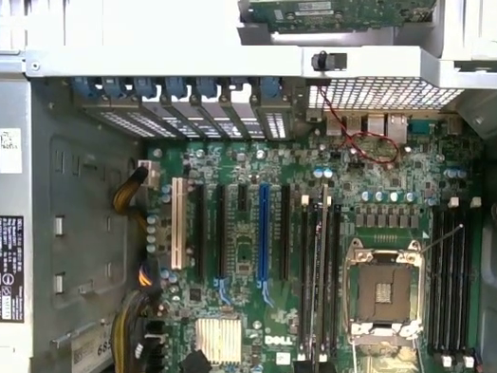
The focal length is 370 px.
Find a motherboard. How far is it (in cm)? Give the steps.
Pixel: (303, 249)
Edges: (160, 273), (478, 266)
Span in the image = sqrt((478 - 160)**2 + (273 - 266)**2) = 318 px
True span ~ 30.6 cm
Depth = focal length * true span / span in the image = 370 * 30.6 / 318 = 35.6 cm
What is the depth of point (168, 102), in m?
0.25
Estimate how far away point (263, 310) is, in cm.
36.6
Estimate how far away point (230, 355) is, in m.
0.36
